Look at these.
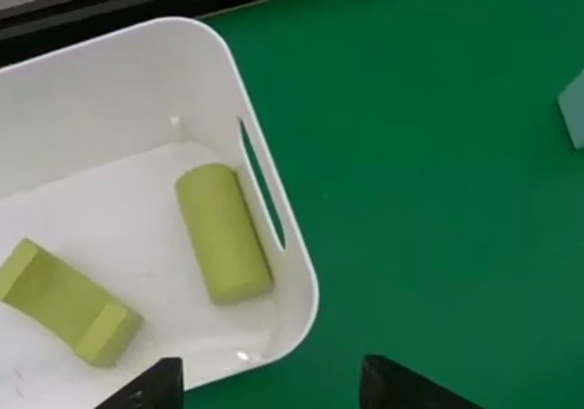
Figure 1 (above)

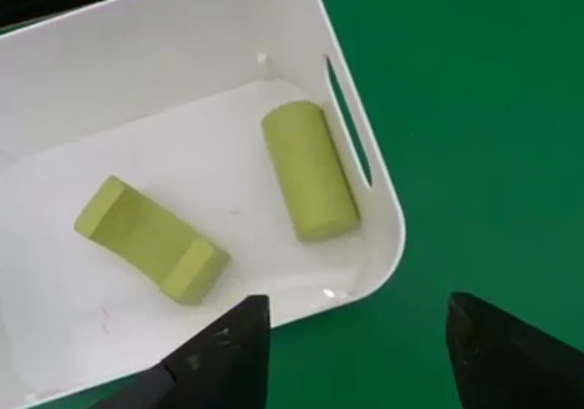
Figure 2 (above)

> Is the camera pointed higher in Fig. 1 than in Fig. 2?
yes
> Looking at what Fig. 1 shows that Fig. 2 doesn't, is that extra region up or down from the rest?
up
